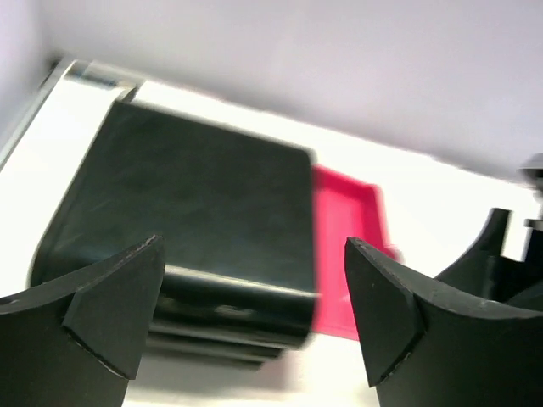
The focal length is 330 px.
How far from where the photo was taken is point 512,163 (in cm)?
73.6

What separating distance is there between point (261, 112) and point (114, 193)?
1.435 ft

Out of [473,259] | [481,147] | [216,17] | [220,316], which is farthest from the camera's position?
[481,147]

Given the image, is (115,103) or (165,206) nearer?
(165,206)

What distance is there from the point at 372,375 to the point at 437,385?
0.143ft

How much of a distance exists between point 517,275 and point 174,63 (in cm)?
56.3

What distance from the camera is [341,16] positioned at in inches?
19.18

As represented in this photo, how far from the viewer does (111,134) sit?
26.0 centimetres

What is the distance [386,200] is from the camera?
1.927 ft

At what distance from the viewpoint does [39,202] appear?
0.402 m

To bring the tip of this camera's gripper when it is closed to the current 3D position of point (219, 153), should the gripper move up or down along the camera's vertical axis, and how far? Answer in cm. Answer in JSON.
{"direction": "up", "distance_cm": 6.2}

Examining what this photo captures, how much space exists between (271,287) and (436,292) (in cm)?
15.8

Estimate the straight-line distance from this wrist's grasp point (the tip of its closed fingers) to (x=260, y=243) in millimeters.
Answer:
99

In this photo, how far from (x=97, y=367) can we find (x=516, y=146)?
846mm

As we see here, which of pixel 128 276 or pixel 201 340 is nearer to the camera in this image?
pixel 128 276

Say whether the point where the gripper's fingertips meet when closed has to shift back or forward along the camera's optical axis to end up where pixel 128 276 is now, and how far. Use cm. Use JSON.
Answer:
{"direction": "back", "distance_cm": 3.7}

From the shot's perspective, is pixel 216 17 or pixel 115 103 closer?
pixel 115 103

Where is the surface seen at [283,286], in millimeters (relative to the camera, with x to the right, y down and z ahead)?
(13, 56, 235)

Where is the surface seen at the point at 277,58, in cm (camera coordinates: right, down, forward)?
(2.1, -24.6, 54.8)

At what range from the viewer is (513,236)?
643 mm

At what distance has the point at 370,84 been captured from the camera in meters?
0.582

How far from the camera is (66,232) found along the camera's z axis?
21.0cm

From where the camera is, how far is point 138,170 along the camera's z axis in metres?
0.250

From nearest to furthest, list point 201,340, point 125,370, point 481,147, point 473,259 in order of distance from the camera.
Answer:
point 125,370, point 201,340, point 473,259, point 481,147

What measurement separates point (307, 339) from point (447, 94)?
0.547 m

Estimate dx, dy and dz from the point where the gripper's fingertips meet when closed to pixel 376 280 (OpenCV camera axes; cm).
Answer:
(4.1, 0.7, -4.4)

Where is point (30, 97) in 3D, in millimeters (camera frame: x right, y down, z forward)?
(-354, -165, 496)
